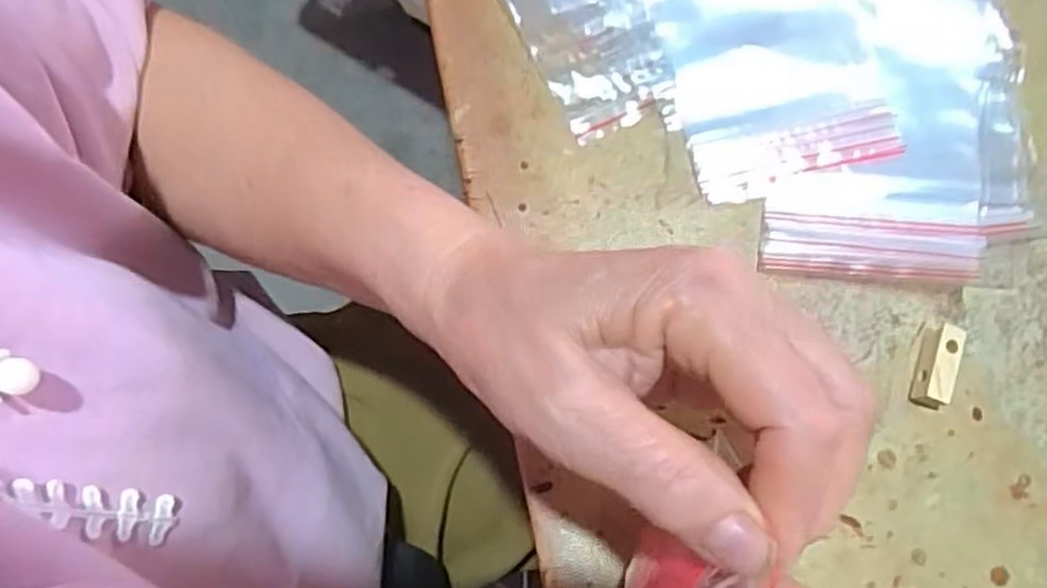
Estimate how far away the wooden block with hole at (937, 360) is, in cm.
28.4
